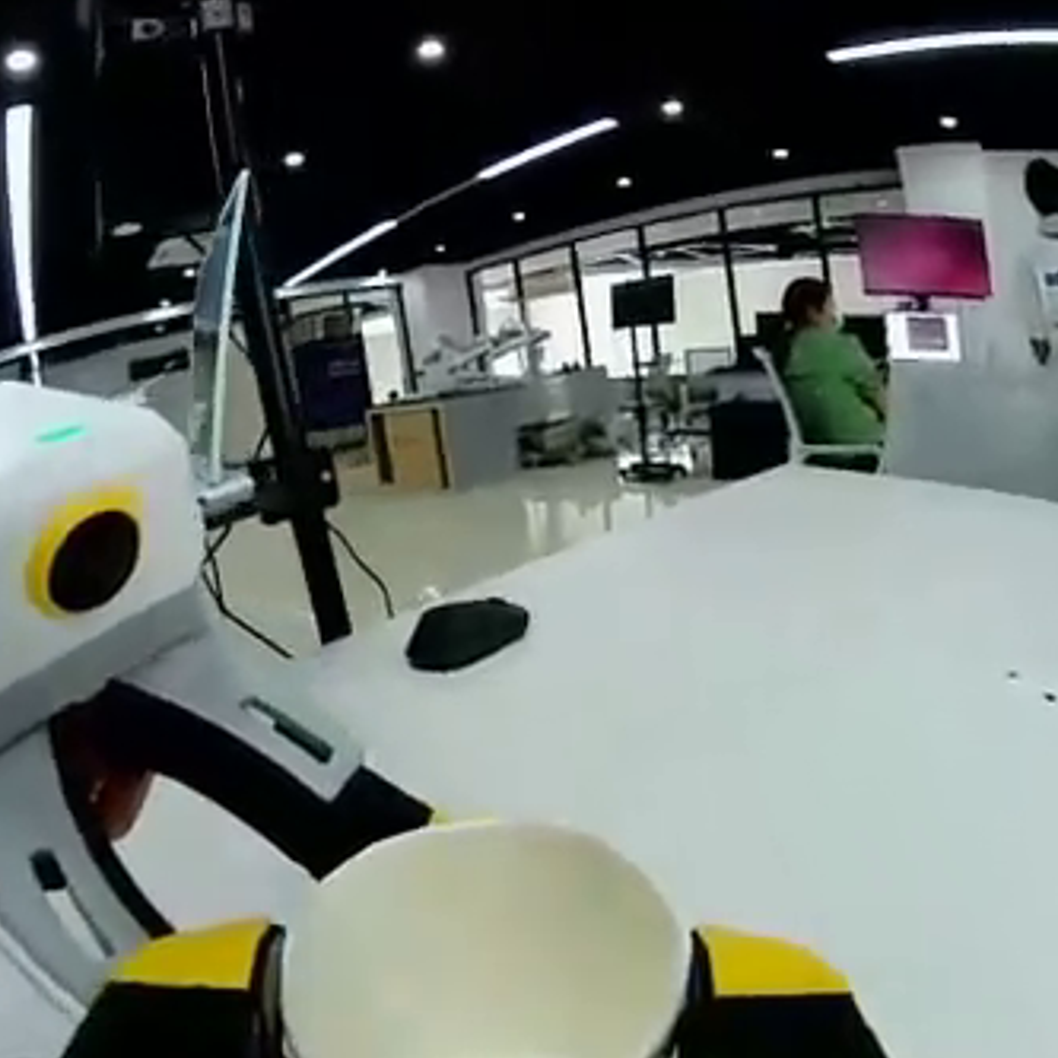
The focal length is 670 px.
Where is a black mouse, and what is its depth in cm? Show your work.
Position in the image: (462, 633)
Opposite edges: (408, 647), (528, 617)
Apparent span = √((528 - 408)² + (647 - 617)²) = 124 px
Actual span ≈ 9.7 cm
Distance = focal length · actual span / apparent span = 670 · 9.7 / 124 = 52.4 cm
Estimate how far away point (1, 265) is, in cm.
336.2
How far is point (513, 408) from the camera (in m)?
4.97
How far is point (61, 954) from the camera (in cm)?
10.4
